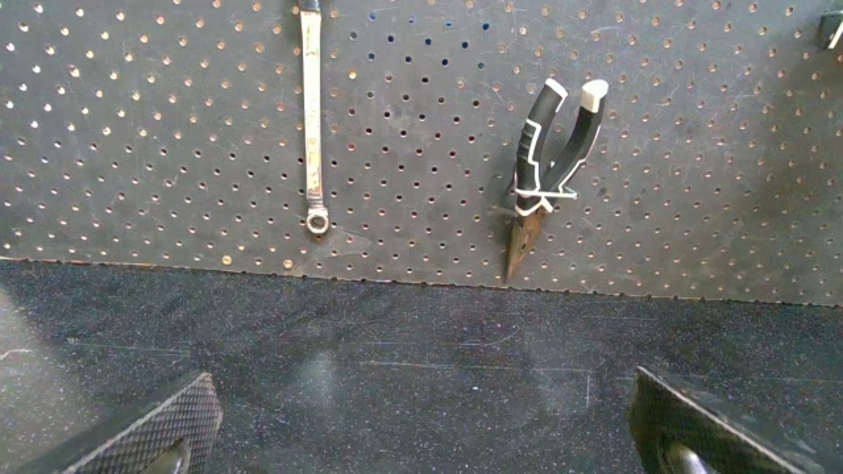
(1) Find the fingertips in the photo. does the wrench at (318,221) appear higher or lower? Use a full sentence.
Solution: The wrench at (318,221) is higher in the photo.
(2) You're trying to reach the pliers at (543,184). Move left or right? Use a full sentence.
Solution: With respect to the fingers, the pliers at (543,184) are located on the right.
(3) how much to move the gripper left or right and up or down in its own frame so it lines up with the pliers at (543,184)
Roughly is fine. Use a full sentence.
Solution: To line the gripper up with the pliers at (543,184) in its own frame, it should move 82 mm right and 33 mm down.
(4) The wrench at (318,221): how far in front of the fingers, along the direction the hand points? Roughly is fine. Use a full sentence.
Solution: The axial distance from the jaws to the wrench at (318,221) is 247 mm.
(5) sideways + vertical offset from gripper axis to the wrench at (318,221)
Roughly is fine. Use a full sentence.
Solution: To line the gripper up with the wrench at (318,221) in its own frame, it should move 95 mm left and 72 mm down.
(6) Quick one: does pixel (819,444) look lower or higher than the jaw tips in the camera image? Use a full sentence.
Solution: In the camera image, pixel (819,444) appears lower than the jaw tips.
